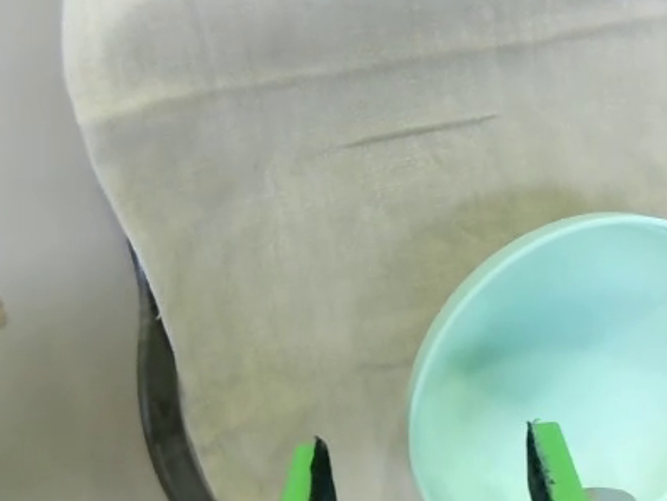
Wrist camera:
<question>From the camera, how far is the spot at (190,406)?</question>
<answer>18.6 centimetres.</answer>
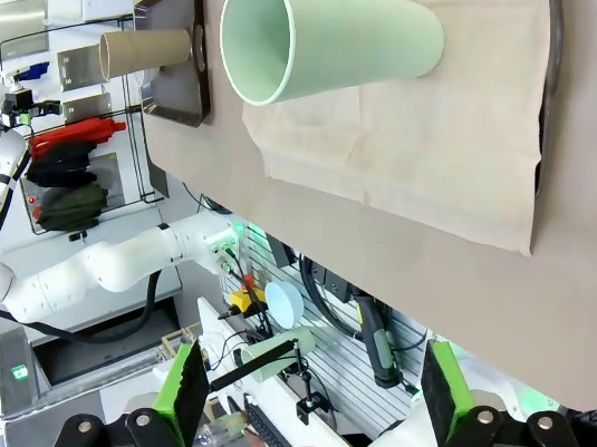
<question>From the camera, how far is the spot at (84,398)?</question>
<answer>308.9 centimetres.</answer>
